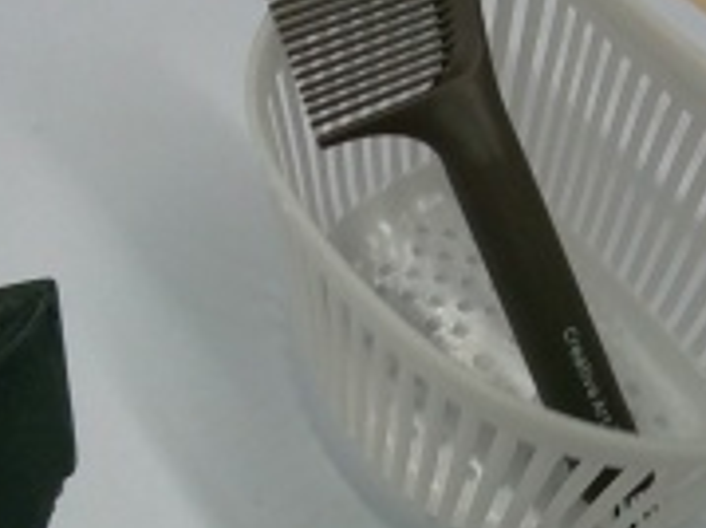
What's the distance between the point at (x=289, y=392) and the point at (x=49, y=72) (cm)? 15.4 cm
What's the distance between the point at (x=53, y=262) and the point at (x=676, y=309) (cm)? 18.2 cm
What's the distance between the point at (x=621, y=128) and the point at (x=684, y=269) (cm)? 4.0 cm
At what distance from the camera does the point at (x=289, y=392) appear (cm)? 23.8 cm
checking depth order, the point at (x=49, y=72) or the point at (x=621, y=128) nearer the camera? the point at (x=621, y=128)
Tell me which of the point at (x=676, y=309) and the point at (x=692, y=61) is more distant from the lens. the point at (x=676, y=309)
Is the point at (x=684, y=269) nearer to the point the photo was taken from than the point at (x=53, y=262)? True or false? true
